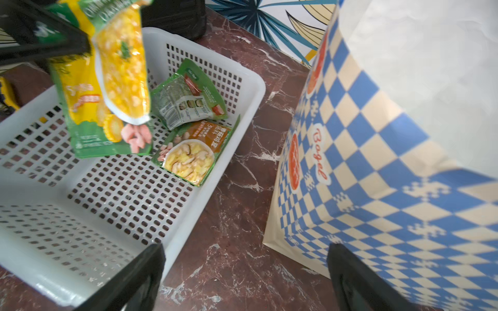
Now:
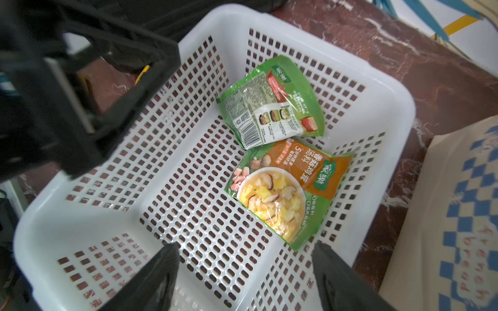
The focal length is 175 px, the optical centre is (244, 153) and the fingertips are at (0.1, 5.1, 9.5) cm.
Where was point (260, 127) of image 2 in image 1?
[180, 111]
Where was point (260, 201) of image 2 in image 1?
[181, 164]
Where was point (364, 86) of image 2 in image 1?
[241, 78]
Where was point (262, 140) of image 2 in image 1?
[182, 121]
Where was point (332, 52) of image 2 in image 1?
[220, 58]
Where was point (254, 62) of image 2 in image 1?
[173, 68]
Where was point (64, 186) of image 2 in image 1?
out of view
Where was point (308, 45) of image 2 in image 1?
[205, 54]
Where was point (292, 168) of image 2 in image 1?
[205, 139]
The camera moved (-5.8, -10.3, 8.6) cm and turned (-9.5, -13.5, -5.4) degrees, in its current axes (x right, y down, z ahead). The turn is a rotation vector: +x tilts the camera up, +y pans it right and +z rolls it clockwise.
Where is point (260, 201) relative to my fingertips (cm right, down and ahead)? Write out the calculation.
In image 1: (181, 164)
Lens distortion: small
Corrected for the turn = (181, 164) rotated by (9.5, 13.5, 5.4) degrees = (225, 131)
Disparity in y = 131 - 201 = -70 px
Pixels from centre = 131 - 153 = -22 px
Depth = (focal length * move down - pixels from centre * move ahead) / disparity = (175 * (-10.3) - (-22) * 8.6) / (-70) = (-1802.5 - (-189.2)) / (-70) = -1613.3 / (-70) = 23.0 cm
Right of the camera ~ 2.1 cm
Down from the camera ~ 5.9 cm
From the fingertips = (right, down, depth) - fingertips = (2.1, 5.9, 23.0) - (0.1, 5.1, 9.5) = (2.0, 0.8, 13.5) cm
If I closed now, would that point be between the fingertips? no
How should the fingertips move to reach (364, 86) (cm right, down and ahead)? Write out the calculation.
In image 1: (241, 78)
Lens distortion: small
Corrected for the turn = (241, 78) rotated by (9.5, 13.5, 5.4) degrees = (294, 40)
Disparity in x = 294 - 364 = -70 px
Pixels from centre = 294 - 244 = 50 px
Depth = (focal length * move right - pixels from centre * move ahead) / disparity = (175 * (-5.8) - 50 * 8.6) / (-70) = (-1015 - 430) / (-70) = -1445 / (-70) = 20.6 cm
Right of the camera ~ 14.1 cm
Down from the camera ~ -7.4 cm
From the fingertips = (right, down, depth) - fingertips = (14.1, -7.4, 20.6) - (0.1, 5.1, 9.5) = (14.0, -12.5, 11.1) cm
If I closed now, would that point be between the fingertips? no
